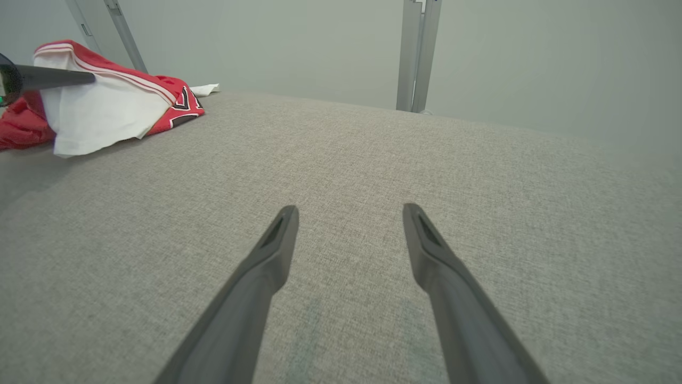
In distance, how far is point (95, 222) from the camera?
19.4 centimetres

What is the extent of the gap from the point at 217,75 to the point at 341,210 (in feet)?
2.849

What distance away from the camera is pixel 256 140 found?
0.276 meters

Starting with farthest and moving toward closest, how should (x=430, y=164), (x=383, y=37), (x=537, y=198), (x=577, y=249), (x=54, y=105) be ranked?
(x=383, y=37), (x=54, y=105), (x=430, y=164), (x=537, y=198), (x=577, y=249)

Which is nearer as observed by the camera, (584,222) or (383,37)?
(584,222)

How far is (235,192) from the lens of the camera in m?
0.208

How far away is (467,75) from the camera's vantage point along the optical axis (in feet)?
1.857

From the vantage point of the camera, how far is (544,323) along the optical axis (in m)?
0.124

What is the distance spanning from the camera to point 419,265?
84 mm

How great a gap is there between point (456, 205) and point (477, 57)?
0.499 metres

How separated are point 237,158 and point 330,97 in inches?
20.95

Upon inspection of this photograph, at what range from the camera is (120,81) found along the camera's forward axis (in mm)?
311

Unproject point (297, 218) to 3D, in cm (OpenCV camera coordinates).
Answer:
(-1.7, 1.1, 10.3)

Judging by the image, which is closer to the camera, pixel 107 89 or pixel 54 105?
pixel 54 105

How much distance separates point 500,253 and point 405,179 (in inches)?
3.30

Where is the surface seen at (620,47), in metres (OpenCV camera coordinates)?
(0.492, -0.254, 0.430)

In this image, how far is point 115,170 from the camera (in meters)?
0.248

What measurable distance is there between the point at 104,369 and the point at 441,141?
0.294 m

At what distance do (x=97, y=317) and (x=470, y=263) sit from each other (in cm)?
21.0

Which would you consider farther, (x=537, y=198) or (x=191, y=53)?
(x=191, y=53)

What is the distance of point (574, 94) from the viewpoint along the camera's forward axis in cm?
50.0

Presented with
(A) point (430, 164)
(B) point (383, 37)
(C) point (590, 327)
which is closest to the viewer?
(C) point (590, 327)

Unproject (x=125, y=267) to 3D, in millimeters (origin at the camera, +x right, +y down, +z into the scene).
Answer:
(-135, 47, 162)
